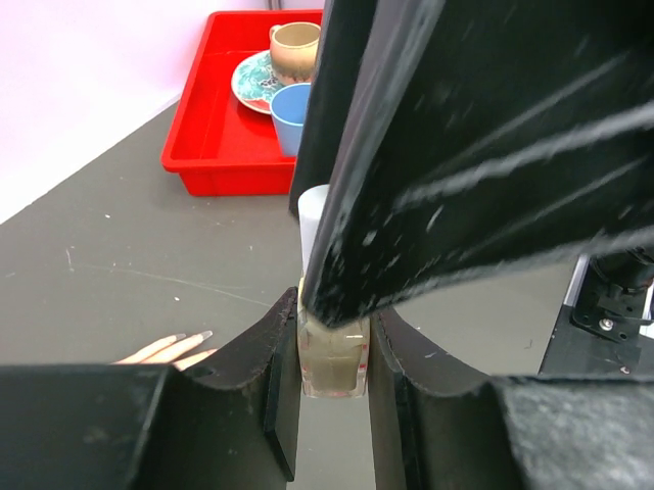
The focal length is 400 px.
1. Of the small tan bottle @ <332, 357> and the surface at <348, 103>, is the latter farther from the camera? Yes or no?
no
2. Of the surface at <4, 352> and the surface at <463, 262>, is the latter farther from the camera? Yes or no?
no
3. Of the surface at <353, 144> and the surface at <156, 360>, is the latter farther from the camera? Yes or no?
yes
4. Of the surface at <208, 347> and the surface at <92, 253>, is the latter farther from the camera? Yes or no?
yes
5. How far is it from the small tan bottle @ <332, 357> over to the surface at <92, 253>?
about 20.9 inches
